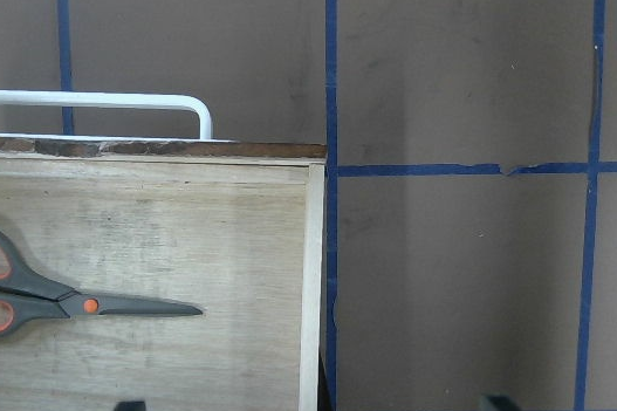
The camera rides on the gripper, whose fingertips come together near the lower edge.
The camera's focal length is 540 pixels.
the scissors near (6, 294) depth estimate: 15.4 in
the scissors near (6, 294) sideways distance from gripper: Left: 8.0 in
